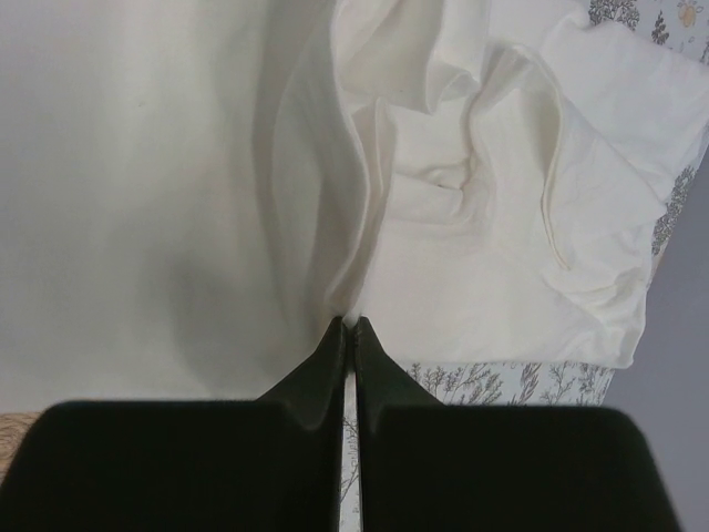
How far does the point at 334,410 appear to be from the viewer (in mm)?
73

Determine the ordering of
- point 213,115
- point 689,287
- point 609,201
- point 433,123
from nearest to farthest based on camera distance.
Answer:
point 213,115 → point 433,123 → point 609,201 → point 689,287

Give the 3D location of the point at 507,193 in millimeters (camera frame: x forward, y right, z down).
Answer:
(268, 95, -48)

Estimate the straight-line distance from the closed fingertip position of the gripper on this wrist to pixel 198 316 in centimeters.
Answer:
7.6

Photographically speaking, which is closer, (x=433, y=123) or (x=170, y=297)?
(x=170, y=297)

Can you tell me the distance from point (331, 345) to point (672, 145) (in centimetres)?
37.0

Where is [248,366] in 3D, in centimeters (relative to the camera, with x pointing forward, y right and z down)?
(19.9, -4.9, 4.4)

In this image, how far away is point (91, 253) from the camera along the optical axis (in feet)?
0.538

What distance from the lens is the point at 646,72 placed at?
0.297 meters

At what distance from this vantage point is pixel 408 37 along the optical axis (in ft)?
0.466

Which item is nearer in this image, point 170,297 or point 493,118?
point 170,297

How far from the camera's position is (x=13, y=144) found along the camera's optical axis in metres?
0.143

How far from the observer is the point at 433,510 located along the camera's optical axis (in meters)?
0.029

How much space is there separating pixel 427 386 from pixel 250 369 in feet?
0.431

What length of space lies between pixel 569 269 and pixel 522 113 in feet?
0.417

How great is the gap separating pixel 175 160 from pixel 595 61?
0.850 feet

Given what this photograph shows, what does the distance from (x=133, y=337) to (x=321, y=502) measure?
0.488 ft

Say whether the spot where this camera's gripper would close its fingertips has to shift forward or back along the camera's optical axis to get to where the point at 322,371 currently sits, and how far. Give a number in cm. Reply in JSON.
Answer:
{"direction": "back", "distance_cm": 5.4}

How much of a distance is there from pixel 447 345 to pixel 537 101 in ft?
0.521

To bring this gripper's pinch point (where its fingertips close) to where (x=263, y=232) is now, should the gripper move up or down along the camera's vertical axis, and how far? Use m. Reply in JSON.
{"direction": "up", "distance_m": 0.036}

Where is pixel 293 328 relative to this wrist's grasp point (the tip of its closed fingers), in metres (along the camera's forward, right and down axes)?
(0.050, -0.027, 0.007)

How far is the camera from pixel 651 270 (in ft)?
1.323

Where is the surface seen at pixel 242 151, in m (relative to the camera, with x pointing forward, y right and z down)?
(0.180, -0.047, -0.050)

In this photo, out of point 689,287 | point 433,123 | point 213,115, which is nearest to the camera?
point 213,115

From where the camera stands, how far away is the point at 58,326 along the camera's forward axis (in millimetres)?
165

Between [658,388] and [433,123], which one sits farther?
[658,388]

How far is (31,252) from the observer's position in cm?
15.4
